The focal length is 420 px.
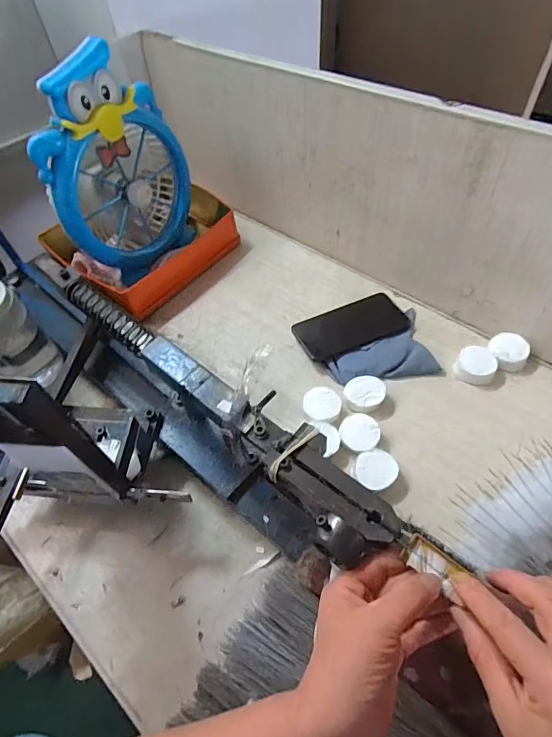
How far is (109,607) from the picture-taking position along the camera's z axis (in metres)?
0.44

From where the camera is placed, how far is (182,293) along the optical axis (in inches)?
27.49

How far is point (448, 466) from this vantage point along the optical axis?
1.630 feet

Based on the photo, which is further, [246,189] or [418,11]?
[418,11]

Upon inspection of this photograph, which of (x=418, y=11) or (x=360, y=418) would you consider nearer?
(x=360, y=418)

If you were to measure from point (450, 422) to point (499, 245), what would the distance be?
22.4 centimetres

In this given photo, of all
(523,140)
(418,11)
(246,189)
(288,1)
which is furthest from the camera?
(418,11)

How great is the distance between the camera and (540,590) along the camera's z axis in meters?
0.26

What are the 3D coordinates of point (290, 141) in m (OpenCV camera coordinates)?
(0.021, -0.337, 0.628)

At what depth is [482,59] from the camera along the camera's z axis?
1.13 metres

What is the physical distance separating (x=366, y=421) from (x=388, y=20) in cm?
133.1

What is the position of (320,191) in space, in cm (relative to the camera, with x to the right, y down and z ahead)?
(6.9, -27.1, 65.0)

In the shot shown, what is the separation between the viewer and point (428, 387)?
561 millimetres

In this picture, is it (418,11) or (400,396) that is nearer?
(400,396)

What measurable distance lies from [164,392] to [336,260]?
365mm

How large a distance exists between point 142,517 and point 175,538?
47 mm

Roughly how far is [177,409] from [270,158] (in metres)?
0.43

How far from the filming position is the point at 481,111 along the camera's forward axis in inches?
17.52

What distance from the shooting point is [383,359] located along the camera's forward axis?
57.4 cm

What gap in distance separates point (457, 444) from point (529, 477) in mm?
90

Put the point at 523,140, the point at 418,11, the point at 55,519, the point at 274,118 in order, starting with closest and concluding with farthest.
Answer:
the point at 523,140 → the point at 55,519 → the point at 274,118 → the point at 418,11

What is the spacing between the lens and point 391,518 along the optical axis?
1.028 feet

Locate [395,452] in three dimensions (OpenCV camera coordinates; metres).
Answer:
(0.144, 0.102, 0.511)
